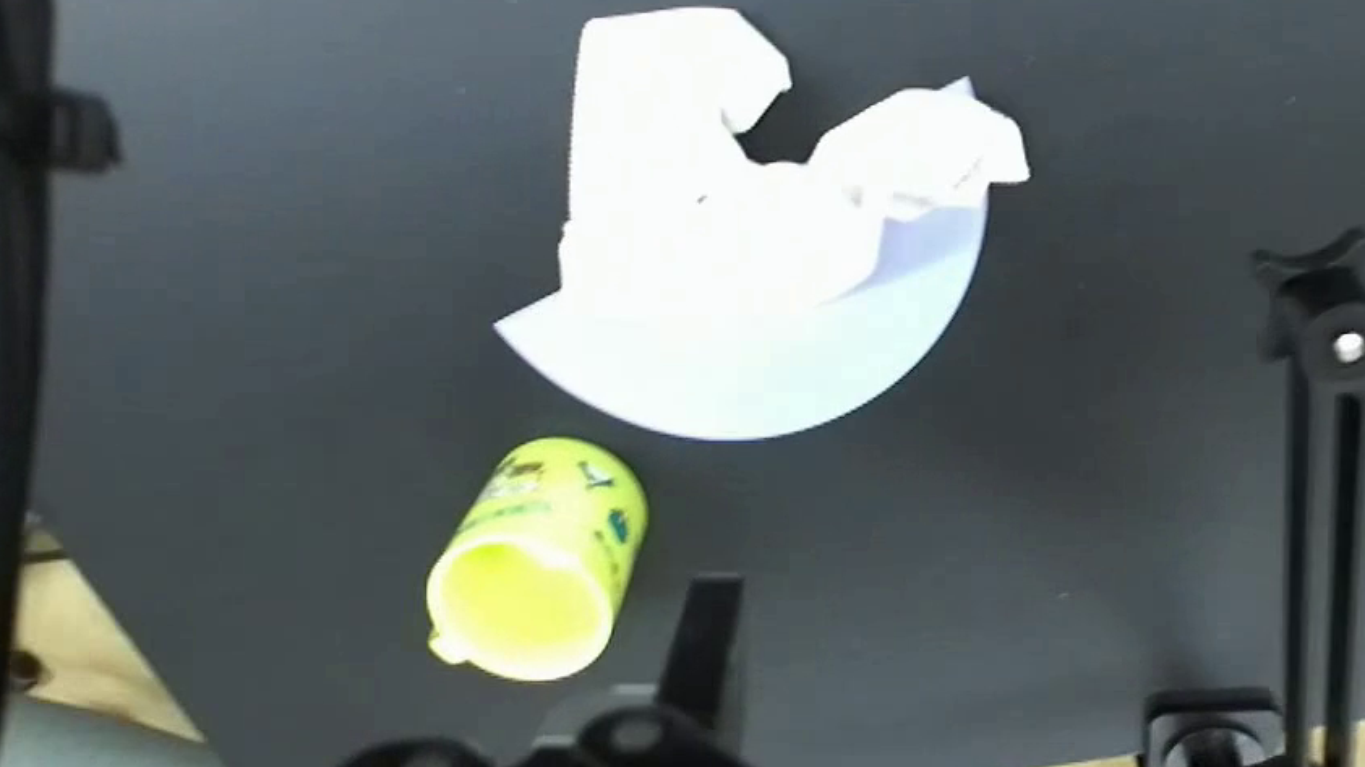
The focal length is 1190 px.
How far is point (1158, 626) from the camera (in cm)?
67.4
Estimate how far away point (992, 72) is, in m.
0.52
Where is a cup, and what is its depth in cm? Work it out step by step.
Position in the image: (521, 615)
Edge pixels: (496, 673), (574, 439)
Apparent size = √((574 - 496)² + (673 - 439)²) = 247 px
Physical size ≈ 12.5 cm
Depth = focal length · physical size / apparent size = 1190 · 12.5 / 247 = 60.2 cm
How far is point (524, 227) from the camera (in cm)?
56.9
